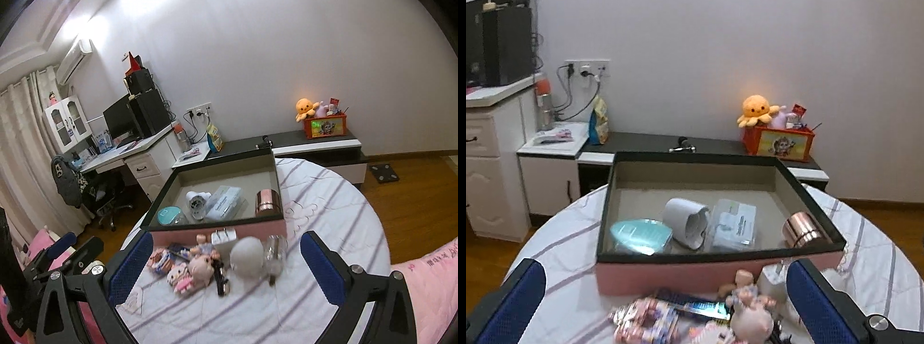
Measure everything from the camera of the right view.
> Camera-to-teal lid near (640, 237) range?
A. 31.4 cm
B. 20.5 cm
A.
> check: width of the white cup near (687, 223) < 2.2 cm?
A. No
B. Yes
A.
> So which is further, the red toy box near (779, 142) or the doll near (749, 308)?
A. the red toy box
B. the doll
A.
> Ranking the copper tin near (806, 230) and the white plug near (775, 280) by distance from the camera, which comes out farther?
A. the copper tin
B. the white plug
A.
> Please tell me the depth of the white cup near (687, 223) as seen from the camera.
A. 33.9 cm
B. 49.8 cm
A.
